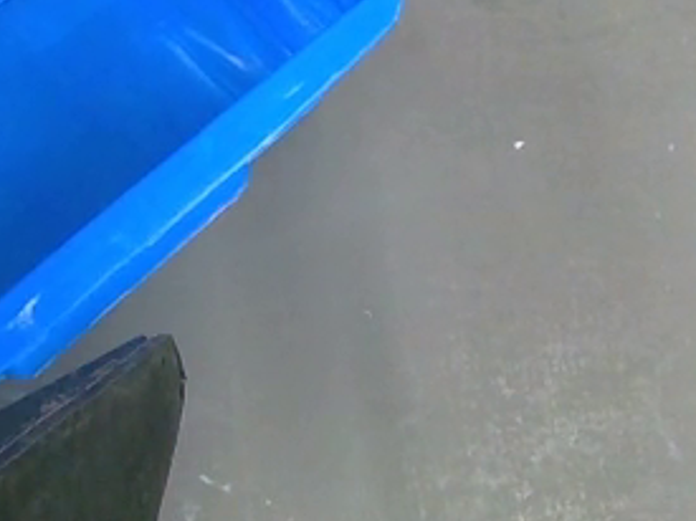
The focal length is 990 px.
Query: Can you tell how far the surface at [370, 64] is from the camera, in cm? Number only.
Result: 34.5
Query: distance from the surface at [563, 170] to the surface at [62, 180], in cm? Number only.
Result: 17.1
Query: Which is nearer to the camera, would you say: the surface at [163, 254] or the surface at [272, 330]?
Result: surface at [163, 254]
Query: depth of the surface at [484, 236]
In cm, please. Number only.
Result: 34.4
